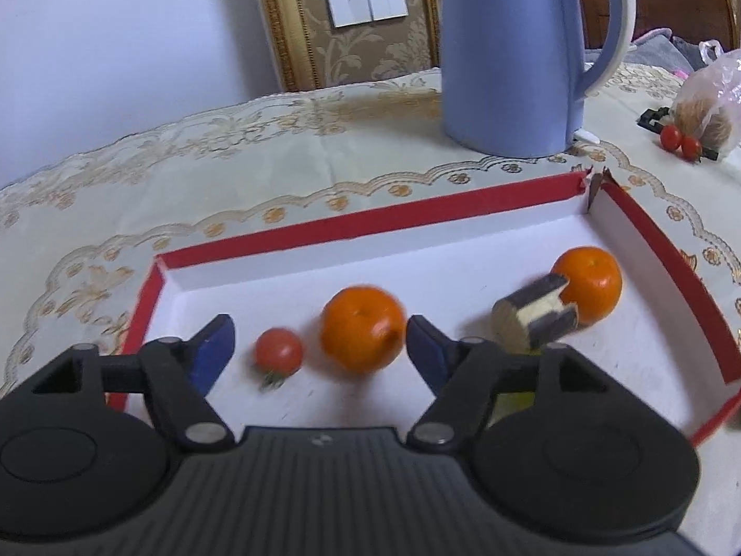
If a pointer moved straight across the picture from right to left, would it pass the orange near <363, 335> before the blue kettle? No
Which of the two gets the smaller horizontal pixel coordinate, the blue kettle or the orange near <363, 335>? The orange
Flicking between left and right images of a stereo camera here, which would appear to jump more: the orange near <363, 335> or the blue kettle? The orange
